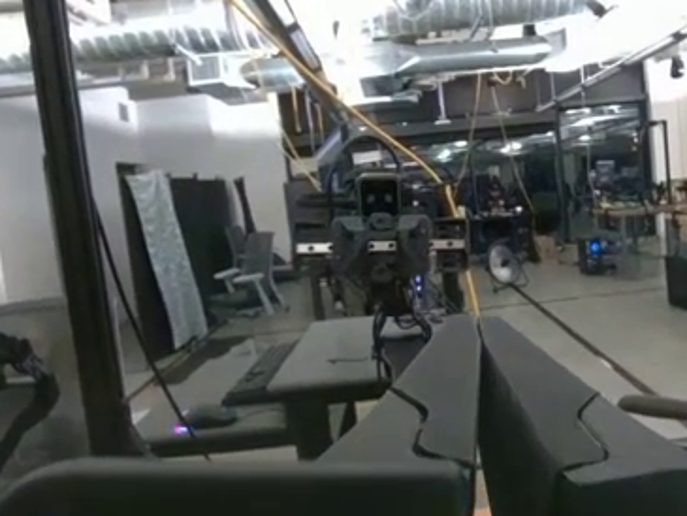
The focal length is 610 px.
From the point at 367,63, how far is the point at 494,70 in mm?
1282

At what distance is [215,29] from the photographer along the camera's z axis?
4.950 meters

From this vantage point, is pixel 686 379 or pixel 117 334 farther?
pixel 686 379

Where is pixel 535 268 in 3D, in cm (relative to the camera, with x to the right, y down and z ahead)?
(211.9, 11.6, 651.5)

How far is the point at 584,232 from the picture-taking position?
6264 millimetres

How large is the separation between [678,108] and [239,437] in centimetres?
587.1

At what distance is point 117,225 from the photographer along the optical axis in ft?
17.870

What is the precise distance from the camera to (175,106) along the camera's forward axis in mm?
6032

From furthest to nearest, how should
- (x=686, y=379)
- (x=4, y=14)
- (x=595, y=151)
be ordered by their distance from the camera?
1. (x=595, y=151)
2. (x=4, y=14)
3. (x=686, y=379)

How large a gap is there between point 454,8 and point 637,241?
3154 millimetres

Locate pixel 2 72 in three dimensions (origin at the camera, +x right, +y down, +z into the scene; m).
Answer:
(-2.749, -1.522, 5.335)

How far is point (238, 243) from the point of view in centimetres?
601.0

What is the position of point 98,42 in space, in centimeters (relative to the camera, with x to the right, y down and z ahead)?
(-185.9, -166.6, 493.4)

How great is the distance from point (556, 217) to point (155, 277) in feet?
13.128

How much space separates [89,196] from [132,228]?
15.978 ft

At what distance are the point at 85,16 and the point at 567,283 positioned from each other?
16.508ft

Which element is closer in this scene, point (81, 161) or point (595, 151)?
point (81, 161)

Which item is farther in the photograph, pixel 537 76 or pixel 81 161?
pixel 537 76

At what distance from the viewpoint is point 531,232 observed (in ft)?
21.183

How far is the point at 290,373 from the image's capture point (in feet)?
4.502

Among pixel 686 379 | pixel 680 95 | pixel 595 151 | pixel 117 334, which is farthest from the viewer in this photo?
pixel 595 151

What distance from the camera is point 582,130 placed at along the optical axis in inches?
239.29

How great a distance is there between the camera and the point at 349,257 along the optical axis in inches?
24.20
